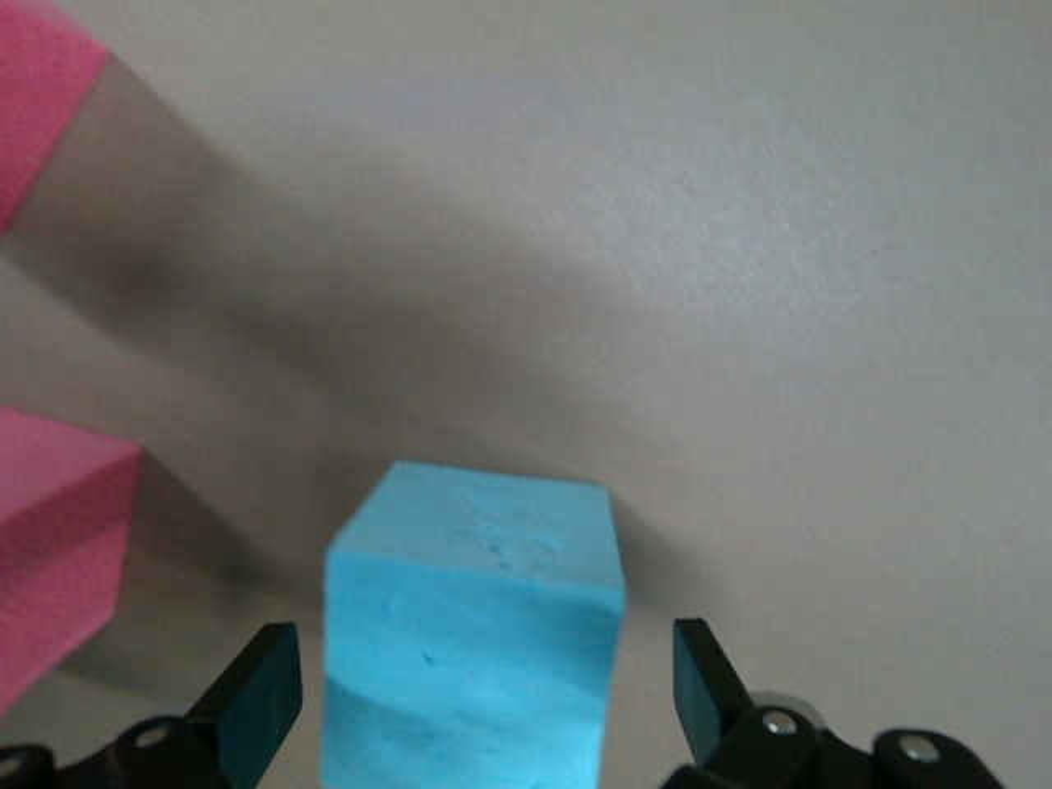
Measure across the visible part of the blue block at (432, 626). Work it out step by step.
Real size ≈ 5.7 cm
Edge pixels: (327, 624), (619, 630)
Apparent size = √((619 - 327)² + (630 - 624)²) = 292 px
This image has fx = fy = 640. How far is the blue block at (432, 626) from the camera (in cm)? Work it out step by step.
Distance = focal length · real size / apparent size = 640 · 5.7 / 292 = 12.5 cm
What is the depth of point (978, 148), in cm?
15.5
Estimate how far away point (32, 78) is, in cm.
15.0
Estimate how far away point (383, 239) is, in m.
0.166
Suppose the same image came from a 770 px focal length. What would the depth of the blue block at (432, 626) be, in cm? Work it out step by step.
Distance = focal length · real size / apparent size = 770 · 5.7 / 292 = 15.0 cm
